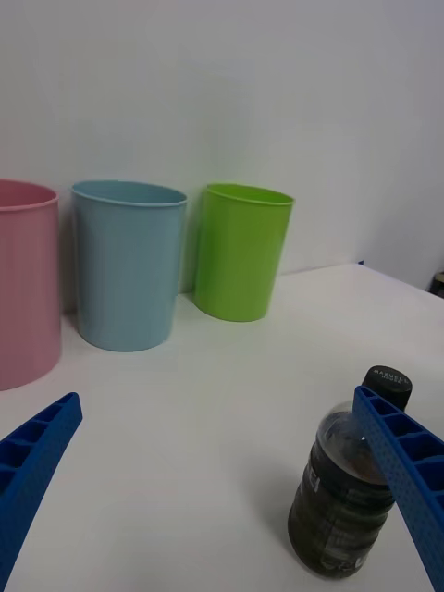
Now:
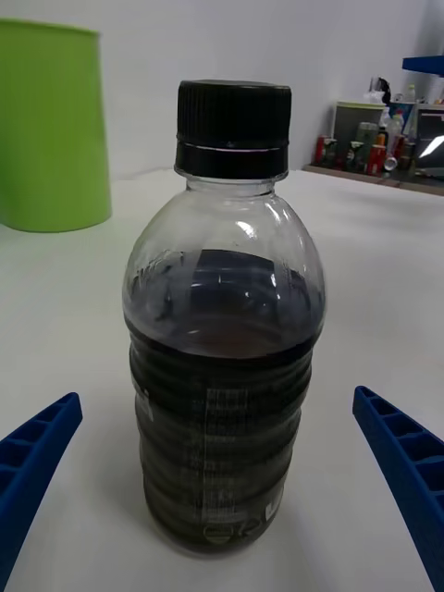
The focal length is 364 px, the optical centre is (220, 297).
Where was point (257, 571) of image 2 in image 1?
out of view
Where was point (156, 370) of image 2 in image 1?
[328, 472]
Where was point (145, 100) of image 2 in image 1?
[306, 220]
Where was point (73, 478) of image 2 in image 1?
[247, 503]
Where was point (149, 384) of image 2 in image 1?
[321, 476]
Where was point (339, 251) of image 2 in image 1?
out of view
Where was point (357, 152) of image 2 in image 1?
out of view
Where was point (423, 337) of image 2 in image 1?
out of view
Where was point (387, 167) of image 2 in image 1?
out of view
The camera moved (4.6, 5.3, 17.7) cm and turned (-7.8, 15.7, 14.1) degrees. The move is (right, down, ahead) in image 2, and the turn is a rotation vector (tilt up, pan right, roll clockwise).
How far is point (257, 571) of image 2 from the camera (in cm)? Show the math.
Match in image 1: out of view, so can't triangulate
Depth ~ 15.5 cm
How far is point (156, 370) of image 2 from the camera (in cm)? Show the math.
Match in image 1: (328, 472)
Lens distortion: small
With the camera's turn undone = (328, 472) rotated by (7.8, -15.7, -14.1) degrees = (253, 391)
Shift in x = 253 - 156 = 97 px
Pixels from centre = 253 - 220 = 33 px
Depth = (focal length * move right - pixels from centre * move ahead) / shift = (364 * 4.6 - 33 * 17.7) / 97 = (1674.4 - 584.1) / 97 = 1090.3 / 97 = 11.2 cm
